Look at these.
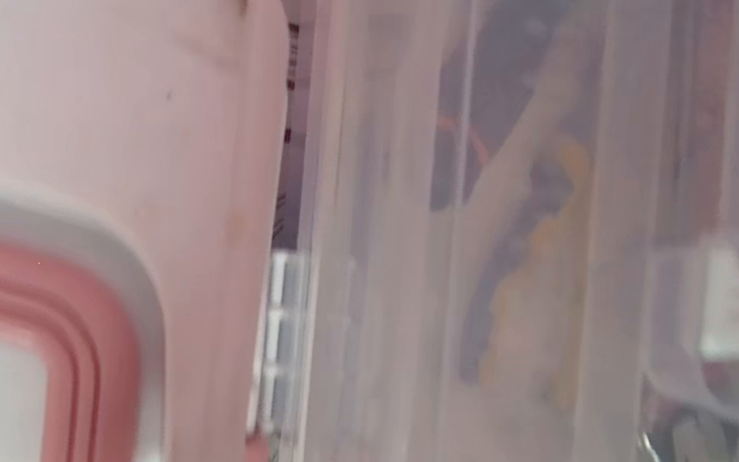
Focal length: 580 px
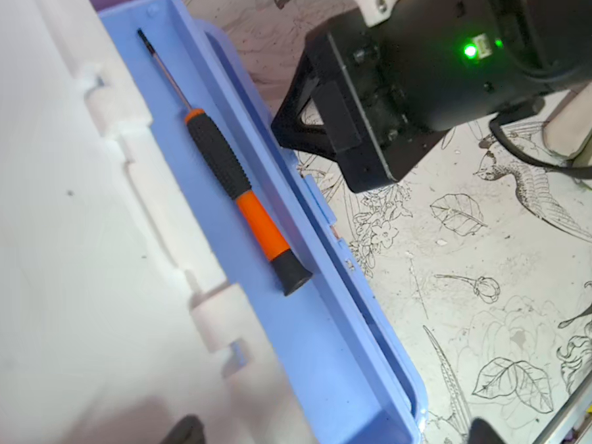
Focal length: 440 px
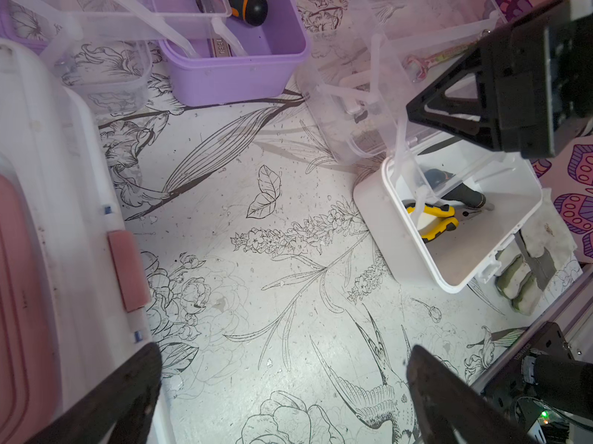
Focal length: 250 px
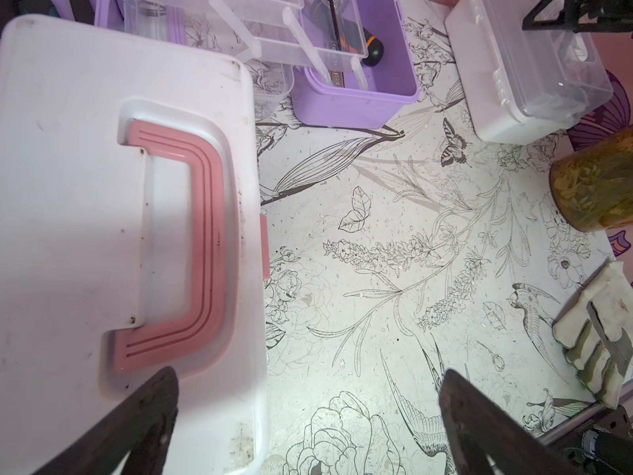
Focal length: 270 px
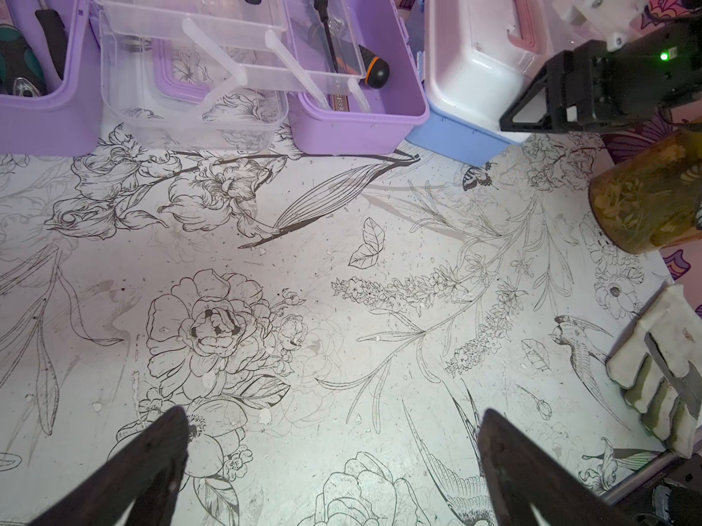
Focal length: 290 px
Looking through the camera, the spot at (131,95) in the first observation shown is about 0.106 m away.
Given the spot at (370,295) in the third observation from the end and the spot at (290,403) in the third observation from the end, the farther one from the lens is the spot at (370,295) in the third observation from the end.
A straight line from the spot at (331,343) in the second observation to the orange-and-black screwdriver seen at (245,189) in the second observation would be 0.096 m long.
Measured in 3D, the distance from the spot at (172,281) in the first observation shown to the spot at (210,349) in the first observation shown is 0.014 m.
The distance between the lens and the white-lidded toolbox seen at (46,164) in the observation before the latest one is 0.132 m.
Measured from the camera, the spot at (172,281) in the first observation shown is 0.105 m away.
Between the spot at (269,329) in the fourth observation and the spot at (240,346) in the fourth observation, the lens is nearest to the spot at (240,346) in the fourth observation.
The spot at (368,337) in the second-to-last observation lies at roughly 0.316 m from the camera.
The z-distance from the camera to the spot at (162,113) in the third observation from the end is 0.270 m.
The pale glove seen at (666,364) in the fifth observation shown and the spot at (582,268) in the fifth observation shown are 0.178 m apart.
